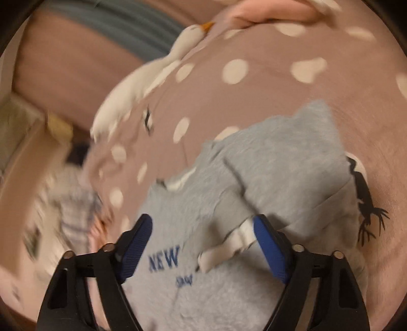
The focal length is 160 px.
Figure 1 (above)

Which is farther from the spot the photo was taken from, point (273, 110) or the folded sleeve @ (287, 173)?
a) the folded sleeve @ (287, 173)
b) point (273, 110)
b)
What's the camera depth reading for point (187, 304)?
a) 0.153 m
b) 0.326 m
a)
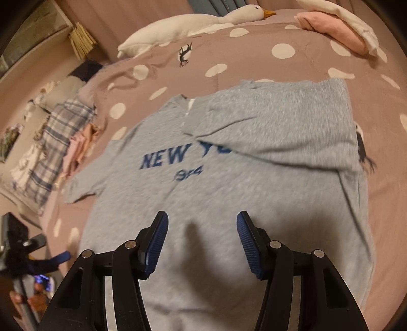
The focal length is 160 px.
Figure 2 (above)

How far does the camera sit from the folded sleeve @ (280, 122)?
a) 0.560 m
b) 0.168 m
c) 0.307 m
b)
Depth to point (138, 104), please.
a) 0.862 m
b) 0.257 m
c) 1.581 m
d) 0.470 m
d)
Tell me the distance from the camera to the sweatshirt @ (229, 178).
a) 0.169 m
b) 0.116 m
a)
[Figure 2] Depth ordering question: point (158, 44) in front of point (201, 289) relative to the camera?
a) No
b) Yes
a)
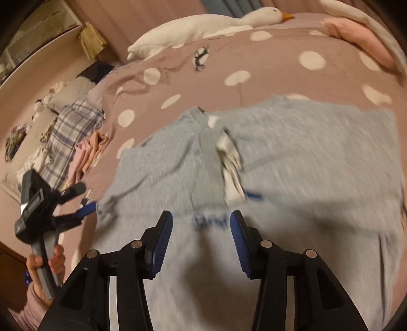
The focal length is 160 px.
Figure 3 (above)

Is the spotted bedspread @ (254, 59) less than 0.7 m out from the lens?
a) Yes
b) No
a)
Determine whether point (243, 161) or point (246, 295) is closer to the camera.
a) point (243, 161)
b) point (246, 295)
b)
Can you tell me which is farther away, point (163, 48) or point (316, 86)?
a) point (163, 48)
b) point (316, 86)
a)
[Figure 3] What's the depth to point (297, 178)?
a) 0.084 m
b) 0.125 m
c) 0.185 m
b)
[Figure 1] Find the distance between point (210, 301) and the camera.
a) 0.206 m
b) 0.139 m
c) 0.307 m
b)
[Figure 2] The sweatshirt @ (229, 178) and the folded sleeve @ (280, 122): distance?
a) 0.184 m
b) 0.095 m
b)
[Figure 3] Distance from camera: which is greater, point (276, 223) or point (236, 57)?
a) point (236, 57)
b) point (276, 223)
a)
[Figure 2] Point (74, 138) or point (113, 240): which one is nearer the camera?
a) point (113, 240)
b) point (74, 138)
a)
